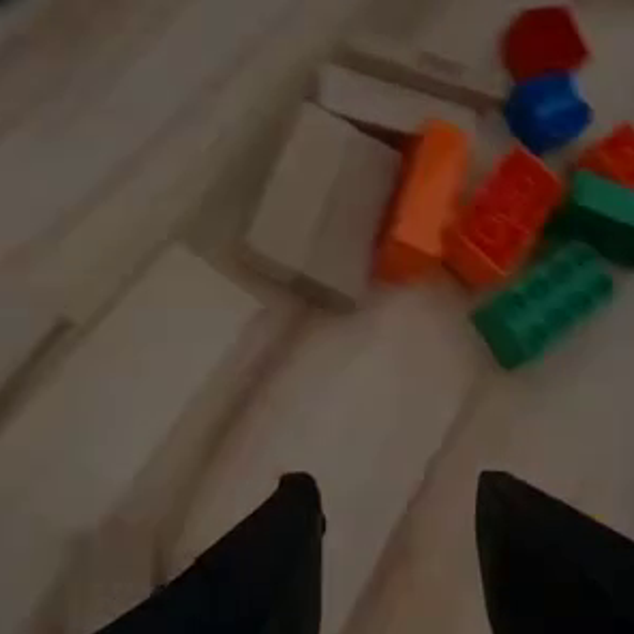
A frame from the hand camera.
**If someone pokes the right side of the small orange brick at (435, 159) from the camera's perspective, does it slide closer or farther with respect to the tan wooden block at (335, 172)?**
closer

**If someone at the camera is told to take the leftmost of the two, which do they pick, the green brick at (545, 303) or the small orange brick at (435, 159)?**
the small orange brick

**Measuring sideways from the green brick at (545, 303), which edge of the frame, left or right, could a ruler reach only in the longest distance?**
left

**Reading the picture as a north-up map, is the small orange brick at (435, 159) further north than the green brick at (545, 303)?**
yes

